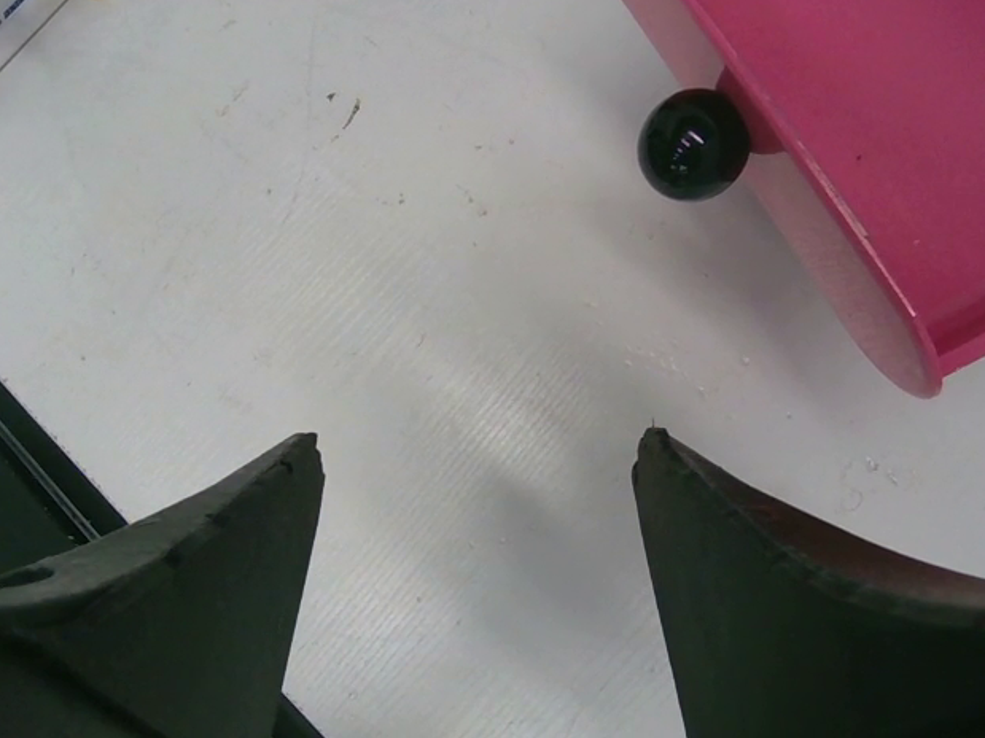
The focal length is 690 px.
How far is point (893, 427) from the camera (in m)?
0.30
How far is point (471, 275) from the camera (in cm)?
33.7
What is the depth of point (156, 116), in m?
0.38
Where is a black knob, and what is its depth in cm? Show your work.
Pixel: (694, 134)
Edges: (660, 105), (725, 187)
Span in pixels = √((725 − 660)² + (187 − 105)²) = 105 px
Actual span ≈ 2.9 cm
Depth = focal length × actual span / span in pixels = 690 × 2.9 / 105 = 19.1 cm
